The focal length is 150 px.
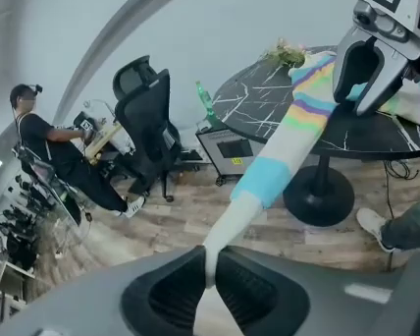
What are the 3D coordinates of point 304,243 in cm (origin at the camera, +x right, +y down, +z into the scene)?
(51.1, 39.9, 66.7)

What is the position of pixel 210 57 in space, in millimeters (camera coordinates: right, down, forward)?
(7, -840, 985)

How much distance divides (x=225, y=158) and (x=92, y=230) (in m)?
1.954

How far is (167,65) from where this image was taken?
1100 mm

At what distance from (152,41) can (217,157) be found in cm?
109.3

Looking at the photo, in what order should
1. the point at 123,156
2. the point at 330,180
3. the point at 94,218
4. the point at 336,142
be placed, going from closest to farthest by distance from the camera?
the point at 336,142
the point at 330,180
the point at 123,156
the point at 94,218

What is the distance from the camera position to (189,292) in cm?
7.7

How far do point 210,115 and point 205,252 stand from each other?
1003 mm

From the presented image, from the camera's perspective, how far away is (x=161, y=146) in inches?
41.98

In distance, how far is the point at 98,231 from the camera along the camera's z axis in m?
1.490

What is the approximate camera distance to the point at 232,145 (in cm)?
91.0

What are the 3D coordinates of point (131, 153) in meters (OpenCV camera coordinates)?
(-0.553, -0.104, 0.978)

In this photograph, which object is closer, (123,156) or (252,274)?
(252,274)

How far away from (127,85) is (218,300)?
1251 millimetres

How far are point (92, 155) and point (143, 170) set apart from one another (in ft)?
1.582

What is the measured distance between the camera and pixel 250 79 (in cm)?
50.9

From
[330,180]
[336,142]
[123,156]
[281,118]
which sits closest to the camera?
[336,142]

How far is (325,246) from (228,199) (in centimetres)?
69.2

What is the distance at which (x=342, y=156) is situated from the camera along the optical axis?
17.2 centimetres

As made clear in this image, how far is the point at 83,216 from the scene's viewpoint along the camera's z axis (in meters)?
1.917

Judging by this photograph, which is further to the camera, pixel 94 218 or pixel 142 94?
pixel 94 218

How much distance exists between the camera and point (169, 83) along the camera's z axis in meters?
0.972

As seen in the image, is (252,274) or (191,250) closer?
(252,274)
